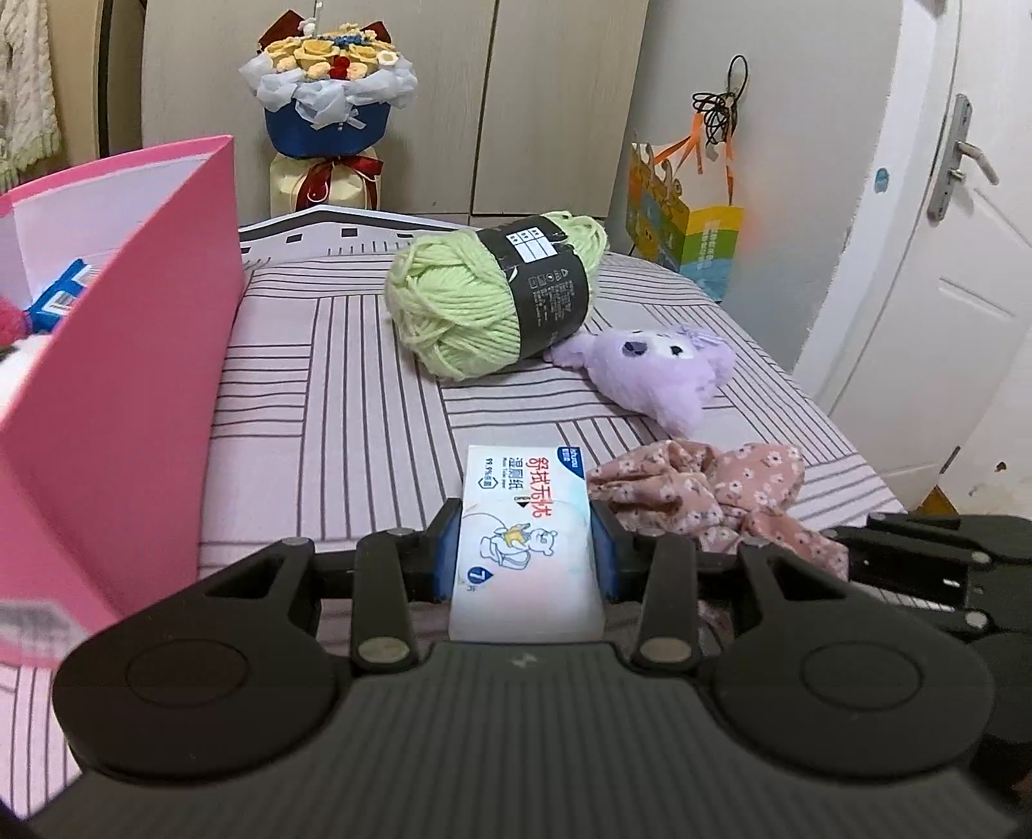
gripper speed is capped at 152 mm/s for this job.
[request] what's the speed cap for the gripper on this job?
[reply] 152 mm/s
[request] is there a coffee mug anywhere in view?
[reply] no, there isn't one
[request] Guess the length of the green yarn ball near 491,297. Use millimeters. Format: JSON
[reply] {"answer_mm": 108}
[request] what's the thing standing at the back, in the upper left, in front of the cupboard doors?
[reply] it's a bouquet of yellow flowers in a blue and cream wrap with a dark red ribbon.
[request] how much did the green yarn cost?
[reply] i can't tell what it cost from the photo.
